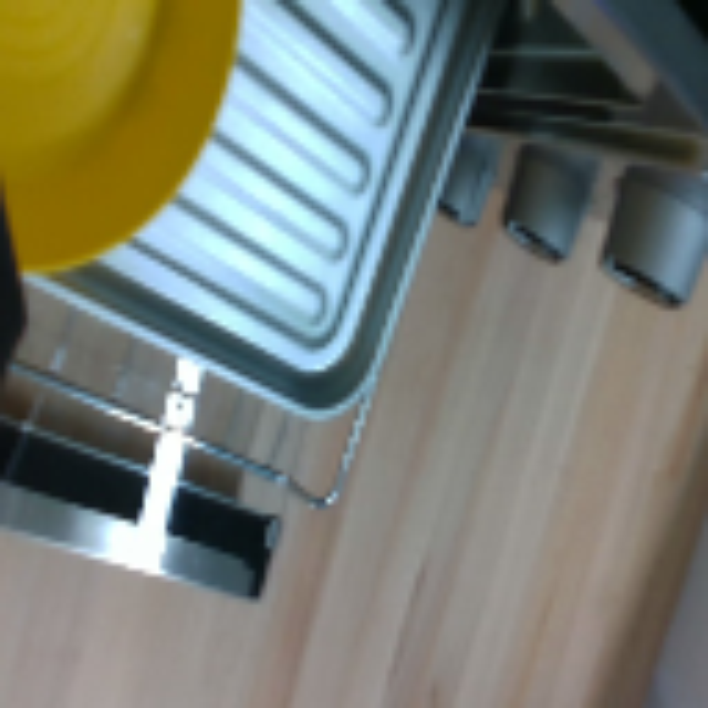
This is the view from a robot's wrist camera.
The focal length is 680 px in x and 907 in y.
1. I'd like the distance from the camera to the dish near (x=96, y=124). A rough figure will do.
about 22 centimeters
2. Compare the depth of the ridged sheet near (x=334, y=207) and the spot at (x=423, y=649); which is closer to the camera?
the ridged sheet near (x=334, y=207)
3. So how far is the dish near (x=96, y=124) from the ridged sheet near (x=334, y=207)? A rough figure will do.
about 9 centimeters
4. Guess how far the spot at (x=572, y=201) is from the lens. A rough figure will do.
about 28 centimeters
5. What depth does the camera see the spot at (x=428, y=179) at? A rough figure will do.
about 28 centimeters
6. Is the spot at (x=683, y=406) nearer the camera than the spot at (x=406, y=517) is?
no
